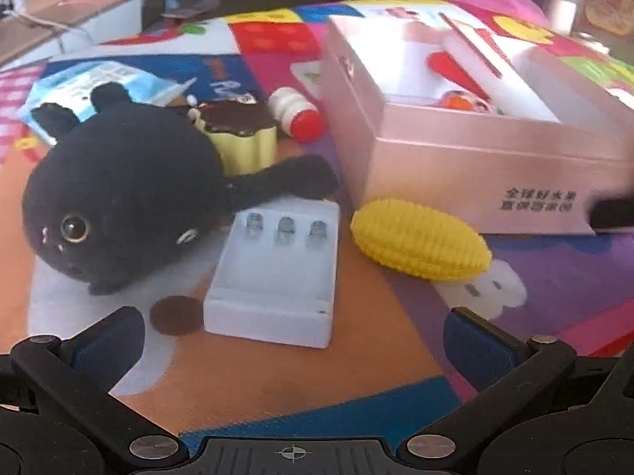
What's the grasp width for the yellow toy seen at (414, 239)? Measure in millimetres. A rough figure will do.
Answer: 31 mm
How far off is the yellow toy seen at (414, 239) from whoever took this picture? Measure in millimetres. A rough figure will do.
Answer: 198 mm
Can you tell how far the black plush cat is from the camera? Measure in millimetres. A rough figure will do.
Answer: 155 mm
